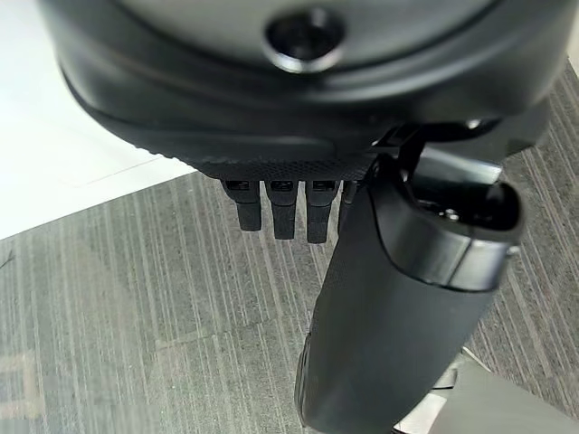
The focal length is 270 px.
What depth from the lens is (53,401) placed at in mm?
586

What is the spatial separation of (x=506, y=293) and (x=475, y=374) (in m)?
0.443

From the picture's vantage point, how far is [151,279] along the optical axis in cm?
58.1

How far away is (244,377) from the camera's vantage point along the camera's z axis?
1.770 feet

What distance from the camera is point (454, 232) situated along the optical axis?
0.054 m

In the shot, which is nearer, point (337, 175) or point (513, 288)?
point (337, 175)

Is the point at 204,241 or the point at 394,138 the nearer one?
the point at 394,138

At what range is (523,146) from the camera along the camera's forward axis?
0.065 meters

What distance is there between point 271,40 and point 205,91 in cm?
1.5

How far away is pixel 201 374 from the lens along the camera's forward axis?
1.798 ft

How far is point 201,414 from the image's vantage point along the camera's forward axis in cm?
54.1

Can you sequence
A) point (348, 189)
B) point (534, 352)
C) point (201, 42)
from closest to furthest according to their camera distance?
point (201, 42)
point (348, 189)
point (534, 352)

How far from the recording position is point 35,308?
61.7 centimetres

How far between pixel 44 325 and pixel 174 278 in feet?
1.082

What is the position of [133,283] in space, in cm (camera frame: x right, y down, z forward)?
(-36.0, 11.6, 58.6)

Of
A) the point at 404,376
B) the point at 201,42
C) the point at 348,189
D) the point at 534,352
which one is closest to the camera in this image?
the point at 201,42

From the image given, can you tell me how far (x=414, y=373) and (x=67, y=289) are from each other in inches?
30.59

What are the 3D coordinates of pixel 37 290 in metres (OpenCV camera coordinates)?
(-0.601, 0.140, 0.620)

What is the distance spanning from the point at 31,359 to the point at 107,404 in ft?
0.711

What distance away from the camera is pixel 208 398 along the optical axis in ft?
1.779

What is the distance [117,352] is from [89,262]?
0.670ft

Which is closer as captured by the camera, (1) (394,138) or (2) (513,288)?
(1) (394,138)

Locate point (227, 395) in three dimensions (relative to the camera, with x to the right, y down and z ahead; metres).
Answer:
(-0.147, 0.326, 0.540)
